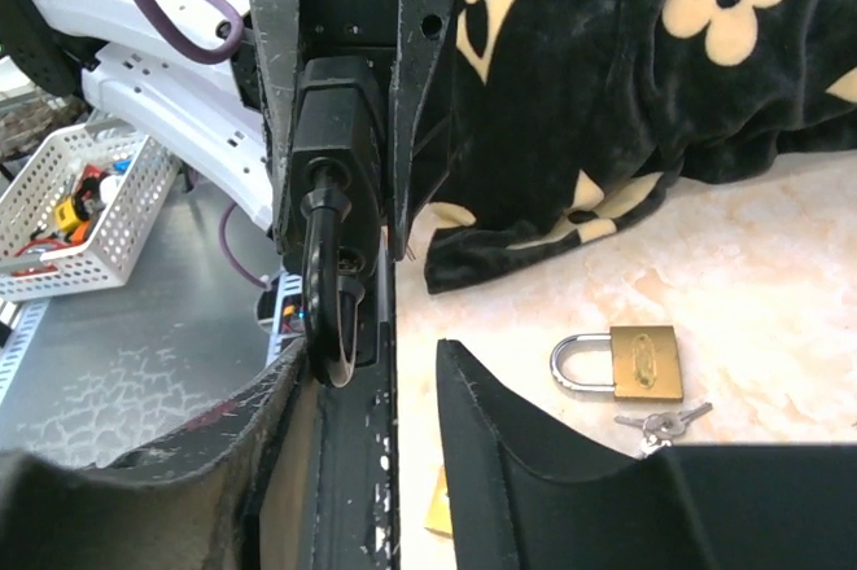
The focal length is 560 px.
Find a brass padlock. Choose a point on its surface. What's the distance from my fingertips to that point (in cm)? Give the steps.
Where the fingertips would meet: at (380, 349), depth ≈ 14.9 cm
Brass padlock: at (641, 345), depth ≈ 46.1 cm
Forward = object depth − fingertip depth = 46.1 − 14.9 = 31.2 cm
Right of the fingertips ≈ 20.6 cm
Down from the fingertips ≈ 4.0 cm
Distance = √(forward² + right² + down²) = √(31.2² + 20.6² + 4.0²) = 37.6 cm
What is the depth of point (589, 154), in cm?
51.8
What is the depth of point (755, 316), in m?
0.47
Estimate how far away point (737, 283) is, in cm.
48.8
